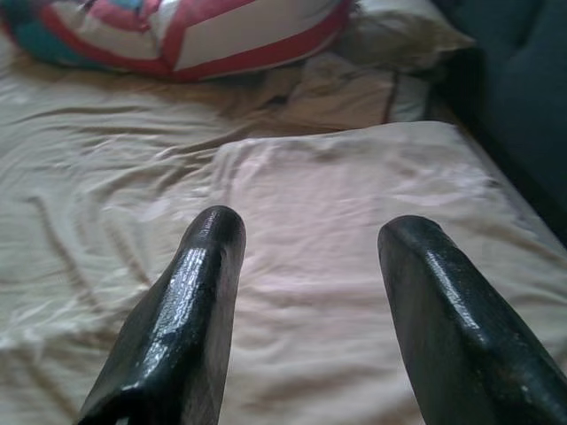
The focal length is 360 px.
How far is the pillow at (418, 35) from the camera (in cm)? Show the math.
True span ≈ 25.6 cm
Opposite edges: (343, 35), (465, 35)
Apparent span = 465 - 343 = 122 px
Depth = focal length * true span / apparent span = 360 * 25.6 / 122 = 75.5 cm
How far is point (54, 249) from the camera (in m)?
0.501
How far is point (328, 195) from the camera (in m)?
0.455
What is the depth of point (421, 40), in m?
0.737
